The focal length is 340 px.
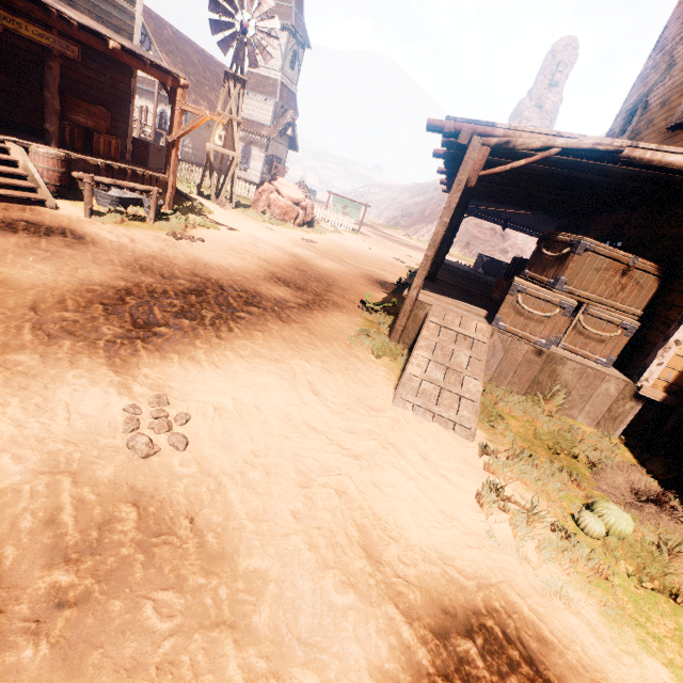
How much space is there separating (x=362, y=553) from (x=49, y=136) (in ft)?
37.0

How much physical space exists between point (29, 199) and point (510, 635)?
1015cm

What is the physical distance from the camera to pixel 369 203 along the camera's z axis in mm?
71688

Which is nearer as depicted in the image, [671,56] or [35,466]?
[35,466]

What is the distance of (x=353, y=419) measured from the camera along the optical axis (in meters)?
3.81

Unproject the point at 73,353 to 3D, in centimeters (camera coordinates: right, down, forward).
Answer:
(-262, 12, 334)

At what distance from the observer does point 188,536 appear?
2115 millimetres

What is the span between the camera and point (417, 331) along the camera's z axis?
20.4ft

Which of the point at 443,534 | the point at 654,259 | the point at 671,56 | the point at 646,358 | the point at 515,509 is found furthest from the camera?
the point at 671,56

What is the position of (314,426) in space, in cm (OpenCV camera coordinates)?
(-28, 87, 350)

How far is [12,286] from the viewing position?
161 inches

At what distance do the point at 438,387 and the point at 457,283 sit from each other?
6.17 meters

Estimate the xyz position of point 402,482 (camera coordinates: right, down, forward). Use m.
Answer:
(0.57, 1.31, 3.15)

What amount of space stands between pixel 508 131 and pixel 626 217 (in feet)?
17.5

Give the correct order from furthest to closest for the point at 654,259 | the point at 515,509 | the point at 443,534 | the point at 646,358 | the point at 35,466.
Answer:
the point at 654,259
the point at 646,358
the point at 515,509
the point at 443,534
the point at 35,466

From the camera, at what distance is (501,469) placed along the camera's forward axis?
3.69m

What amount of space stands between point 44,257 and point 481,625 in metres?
6.80

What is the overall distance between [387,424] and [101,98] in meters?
12.9

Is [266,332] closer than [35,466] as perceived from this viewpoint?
No

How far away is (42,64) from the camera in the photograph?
885 cm

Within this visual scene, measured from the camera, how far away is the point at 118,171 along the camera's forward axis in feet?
32.8

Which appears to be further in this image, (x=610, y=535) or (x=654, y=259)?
(x=654, y=259)

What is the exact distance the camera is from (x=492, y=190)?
10.4 m
